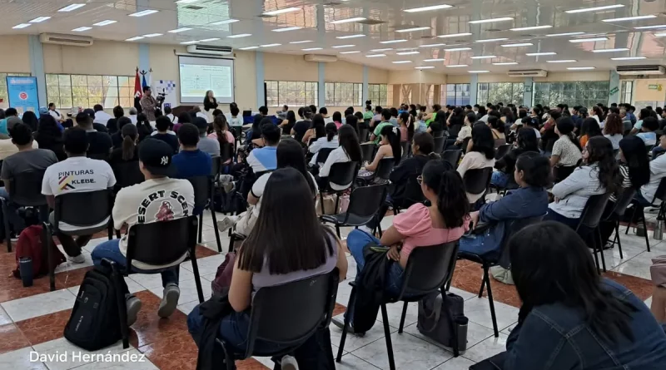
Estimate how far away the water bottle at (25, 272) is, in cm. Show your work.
Edge pixels: (25, 257), (25, 287)
Physical size ≈ 21.1 cm
Size in pixels = 287 − 257 = 30 px
Focal length ≈ 500 px
Distance from the camera = focal length × physical size ÷ size in pixels = 500 × 21.1 ÷ 30 = 351.7 cm
